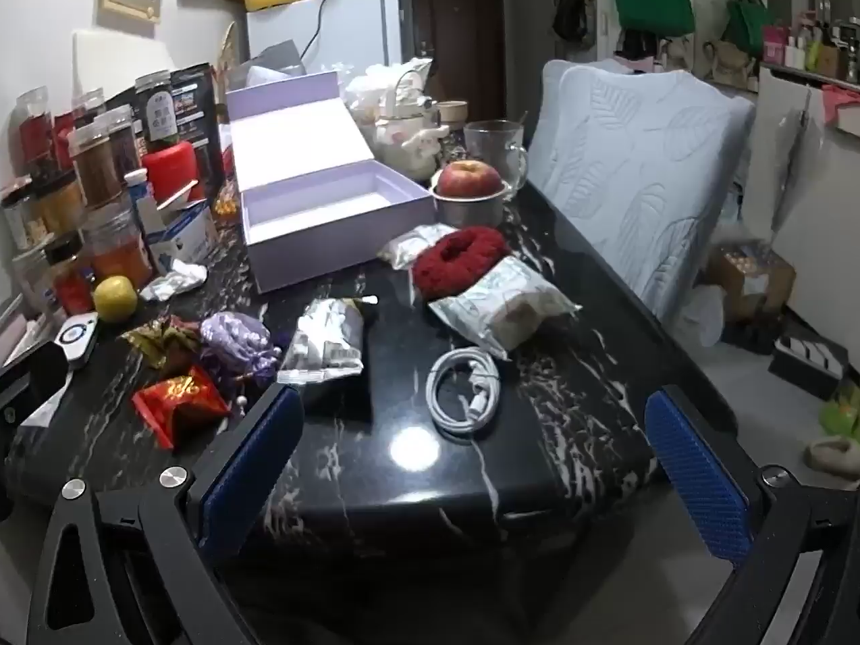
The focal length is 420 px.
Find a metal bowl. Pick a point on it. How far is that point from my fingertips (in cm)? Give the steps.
Where the fingertips would meet: pixel (478, 378), depth ≈ 12.9 cm
Metal bowl: pixel (458, 213), depth ≈ 47.7 cm
Forward = object depth - fingertip depth = 47.7 - 12.9 = 34.8 cm
Right of the fingertips ≈ -1.9 cm
Down from the fingertips ≈ -9.5 cm
Straight-line distance = sqrt(forward^2 + right^2 + down^2) = sqrt(34.8^2 + (-1.9)^2 + (-9.5)^2) = 36.1 cm
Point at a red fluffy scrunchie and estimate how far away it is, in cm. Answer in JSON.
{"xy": [470, 252], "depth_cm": 38.0}
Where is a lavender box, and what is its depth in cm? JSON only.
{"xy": [320, 203], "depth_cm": 61.9}
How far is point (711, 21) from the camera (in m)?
1.866
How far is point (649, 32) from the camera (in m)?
1.777
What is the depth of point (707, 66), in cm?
200.4
